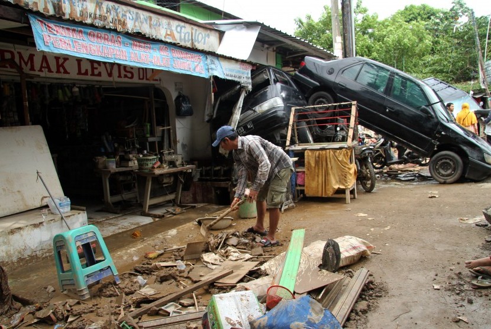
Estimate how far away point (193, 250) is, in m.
4.680
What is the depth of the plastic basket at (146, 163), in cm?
709.8
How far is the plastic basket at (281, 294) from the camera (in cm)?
305.9
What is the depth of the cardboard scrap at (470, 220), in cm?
549.2
